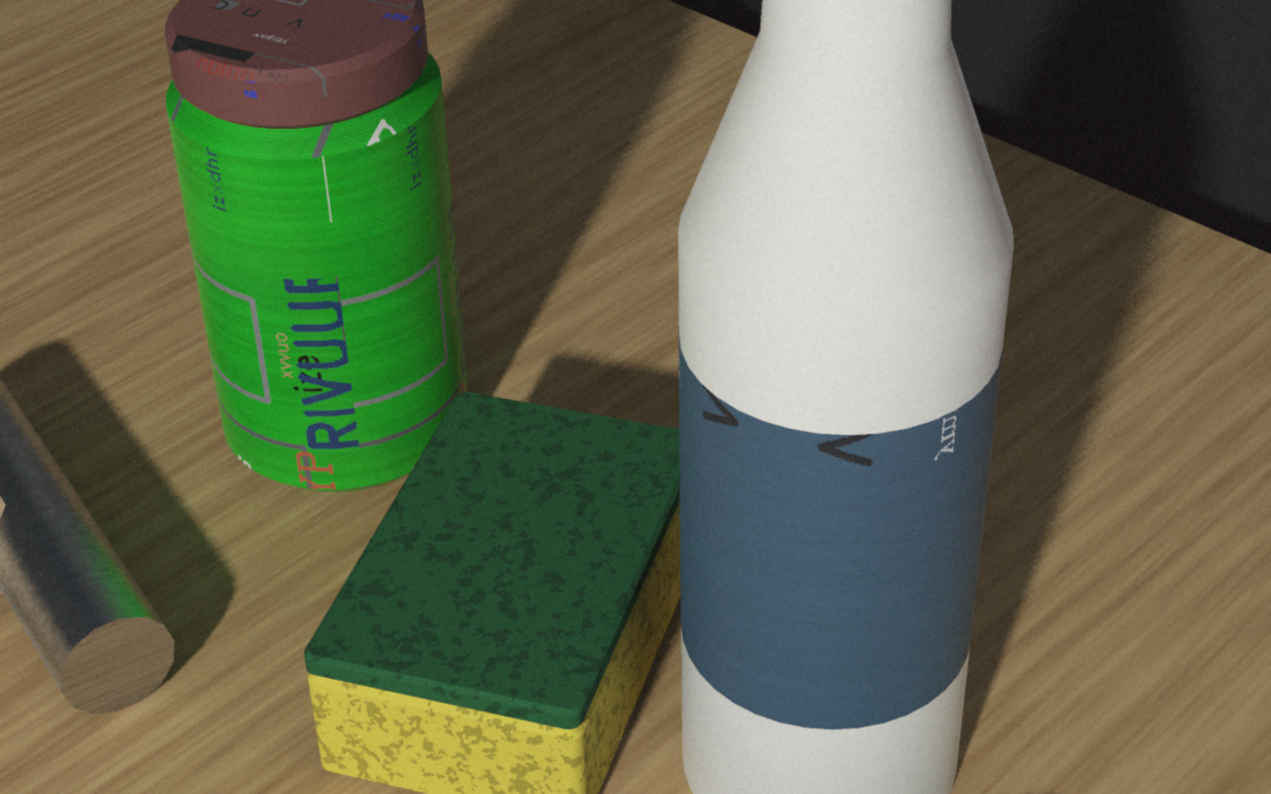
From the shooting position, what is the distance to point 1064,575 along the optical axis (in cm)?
51.4

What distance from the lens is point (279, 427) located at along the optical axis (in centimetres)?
52.5

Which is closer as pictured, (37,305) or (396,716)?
(396,716)

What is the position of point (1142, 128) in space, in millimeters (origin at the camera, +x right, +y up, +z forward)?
(169, 89, 713)

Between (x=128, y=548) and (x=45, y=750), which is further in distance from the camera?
(x=128, y=548)

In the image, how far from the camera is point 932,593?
0.407 meters

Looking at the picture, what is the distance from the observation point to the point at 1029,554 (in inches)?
20.47

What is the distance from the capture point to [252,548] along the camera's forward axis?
0.527 metres

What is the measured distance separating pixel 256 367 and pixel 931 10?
226 millimetres

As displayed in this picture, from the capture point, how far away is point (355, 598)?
1.505 feet

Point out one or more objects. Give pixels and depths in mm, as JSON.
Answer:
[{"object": "sponge", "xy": [503, 605], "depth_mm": 456}]

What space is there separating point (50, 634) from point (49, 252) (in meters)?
0.187

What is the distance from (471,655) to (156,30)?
366 millimetres

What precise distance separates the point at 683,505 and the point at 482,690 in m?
0.059

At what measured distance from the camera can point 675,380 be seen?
0.576m

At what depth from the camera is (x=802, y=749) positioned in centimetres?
42.7

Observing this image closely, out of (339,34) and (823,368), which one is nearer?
(823,368)

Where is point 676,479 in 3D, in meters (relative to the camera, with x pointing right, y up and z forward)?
(0.009, -0.019, 0.488)
